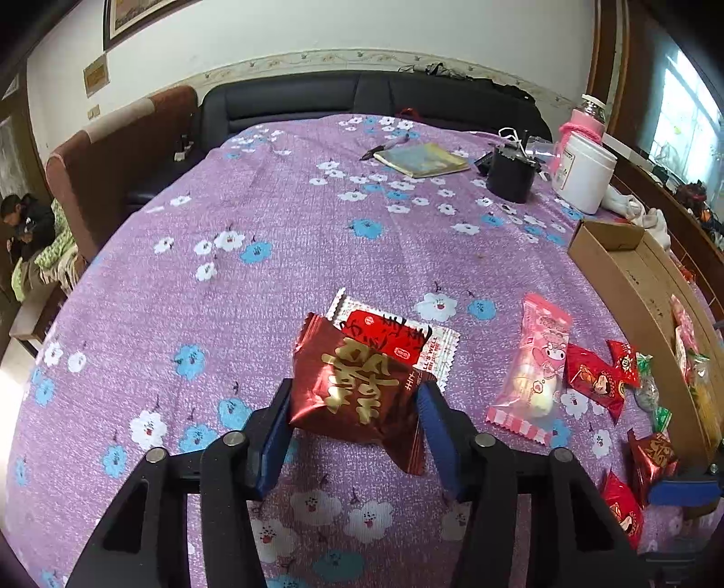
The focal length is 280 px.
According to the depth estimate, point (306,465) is 11.0 cm from the camera.
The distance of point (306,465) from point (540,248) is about 25.0 cm.
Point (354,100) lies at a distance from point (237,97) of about 59.3 cm.
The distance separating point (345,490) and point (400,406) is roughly 4.5 cm.
